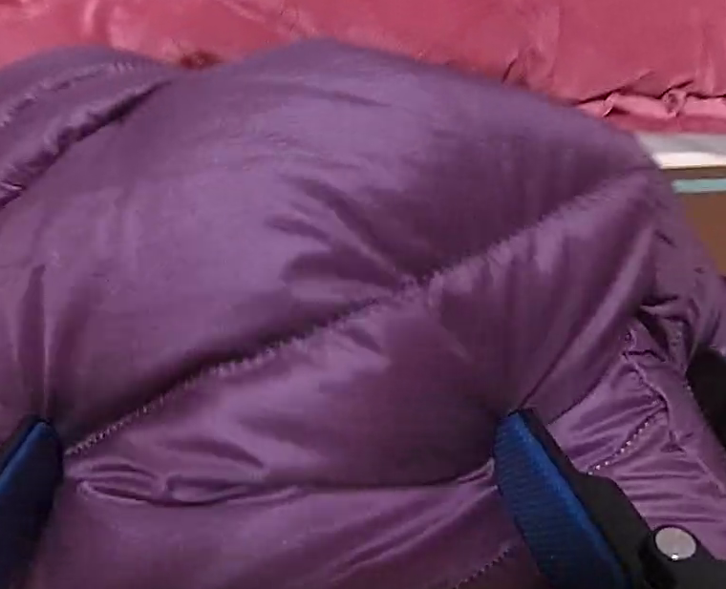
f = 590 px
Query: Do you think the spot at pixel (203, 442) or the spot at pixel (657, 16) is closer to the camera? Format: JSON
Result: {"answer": "spot at pixel (203, 442)"}
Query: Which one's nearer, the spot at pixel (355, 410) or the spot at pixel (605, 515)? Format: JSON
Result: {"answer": "spot at pixel (605, 515)"}
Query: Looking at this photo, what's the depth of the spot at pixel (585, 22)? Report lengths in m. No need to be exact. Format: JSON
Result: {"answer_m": 0.46}
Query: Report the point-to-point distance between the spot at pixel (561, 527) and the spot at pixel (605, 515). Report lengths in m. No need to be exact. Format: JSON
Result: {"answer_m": 0.01}
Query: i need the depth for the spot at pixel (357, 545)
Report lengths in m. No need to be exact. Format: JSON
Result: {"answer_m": 0.10}
